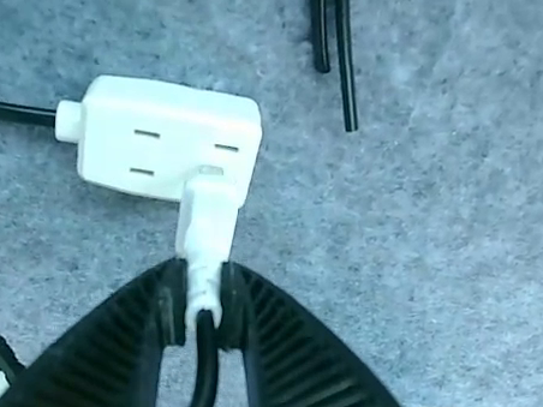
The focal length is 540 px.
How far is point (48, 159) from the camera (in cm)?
17.1
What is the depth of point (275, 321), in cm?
10.9
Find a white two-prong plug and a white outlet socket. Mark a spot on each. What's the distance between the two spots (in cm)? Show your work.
White two-prong plug: at (206, 228), depth ≈ 13.7 cm
White outlet socket: at (160, 135), depth ≈ 15.0 cm
Difference across the image ≈ 2.8 cm
Depth difference = 15.0 - 13.7 = 1.3 cm
Straight-line distance = sqrt(difference across the image^2 + depth difference^2) = sqrt(2.8^2 + 1.3^2) = 3.1 cm
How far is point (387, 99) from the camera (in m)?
0.17
